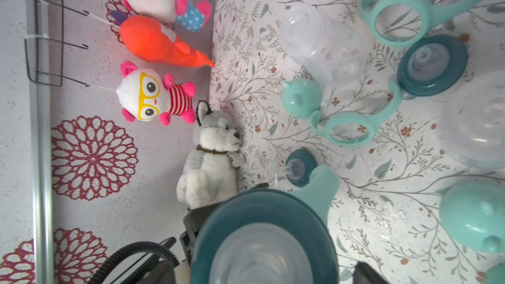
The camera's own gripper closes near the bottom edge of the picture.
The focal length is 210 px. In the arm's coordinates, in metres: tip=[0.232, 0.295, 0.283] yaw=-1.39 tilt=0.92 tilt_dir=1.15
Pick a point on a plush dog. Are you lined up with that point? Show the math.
Plush dog: pixel (206, 184)
Where the gripper would land if lowered straight down: (410, 200)
Error right in the picture: about -0.379 m
Error up in the picture: about -0.005 m (measured in the arm's xy plane; from this camera angle, the point appears above the landing spot)
Picture right, in the arm's axes = (cos(yaw), sin(yaw)) = (cos(-1.39), sin(-1.39)) = (0.180, -0.984)
Picture up, in the arm's axes = (-sin(yaw), cos(yaw)) = (0.984, 0.180)
Move = error right * picture right + error up * picture up = -0.379 * (0.180, -0.984) + (-0.005) * (0.984, 0.180) = (-0.073, 0.372) m
Target = tip + move = (0.232, 0.295) + (-0.073, 0.372) = (0.159, 0.667) m
Distance to move = sqrt((-0.073)^2 + 0.372^2) = 0.379 m
Lined up (within 0.02 m)? 0.379 >= 0.02, so no
